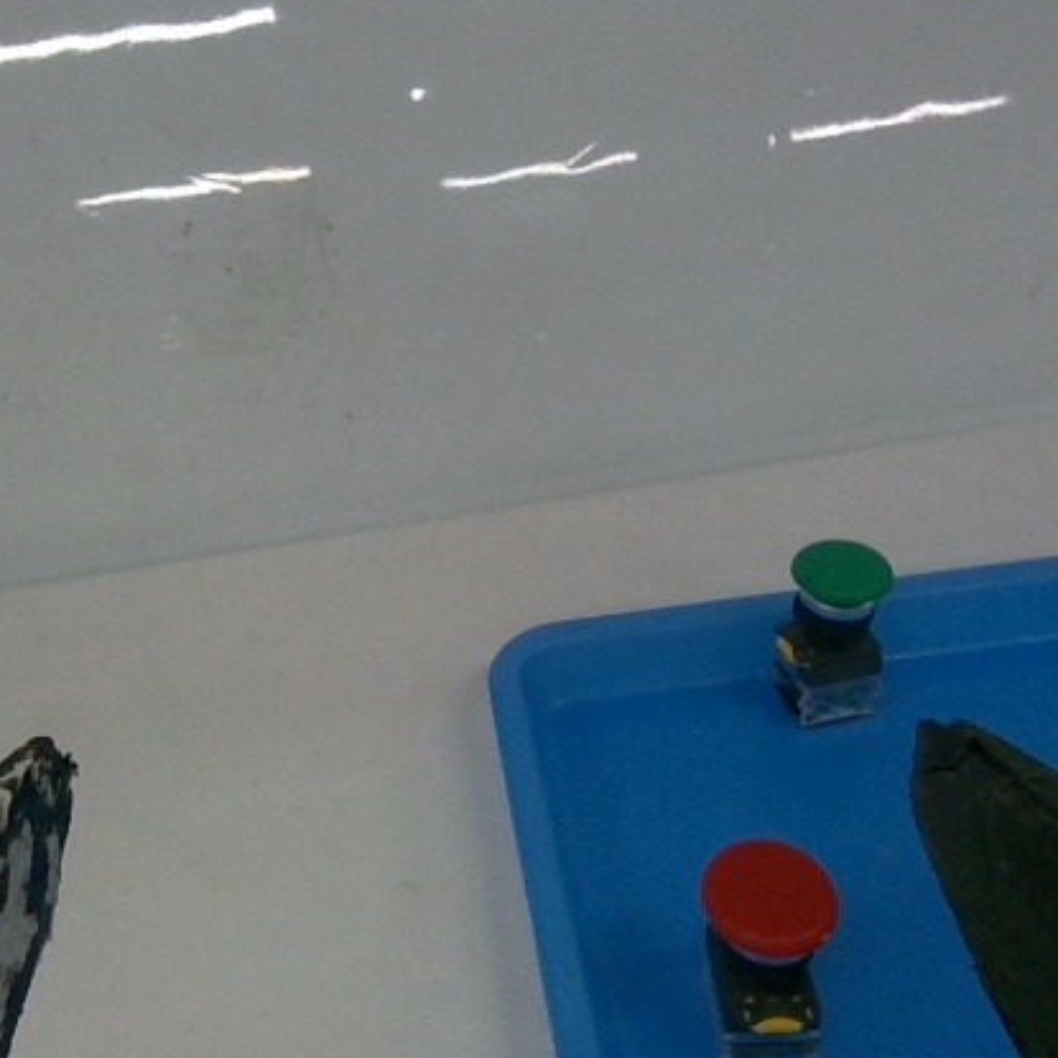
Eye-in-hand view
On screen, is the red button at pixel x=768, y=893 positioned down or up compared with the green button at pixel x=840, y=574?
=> down
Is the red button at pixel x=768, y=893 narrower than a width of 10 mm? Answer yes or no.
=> no
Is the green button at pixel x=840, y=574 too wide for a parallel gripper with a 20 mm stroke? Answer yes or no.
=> yes
